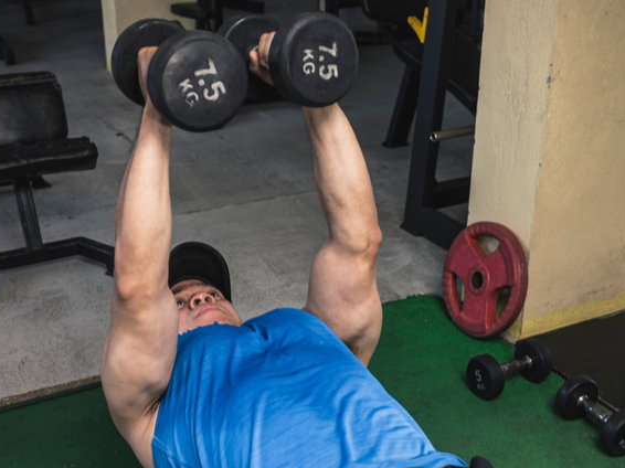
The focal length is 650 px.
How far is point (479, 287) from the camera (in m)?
2.08
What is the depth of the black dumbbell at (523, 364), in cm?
185.8
